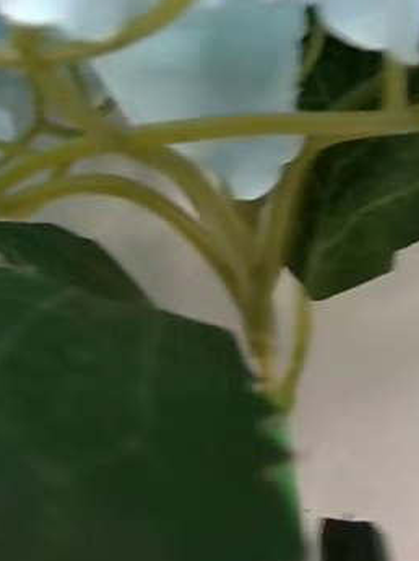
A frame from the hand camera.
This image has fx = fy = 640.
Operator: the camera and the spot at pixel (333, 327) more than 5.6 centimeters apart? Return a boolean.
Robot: true
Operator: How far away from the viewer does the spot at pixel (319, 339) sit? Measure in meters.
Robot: 0.11 meters
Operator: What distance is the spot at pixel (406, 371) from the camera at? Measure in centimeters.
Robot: 11 centimeters
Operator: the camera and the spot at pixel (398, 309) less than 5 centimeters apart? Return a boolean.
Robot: false
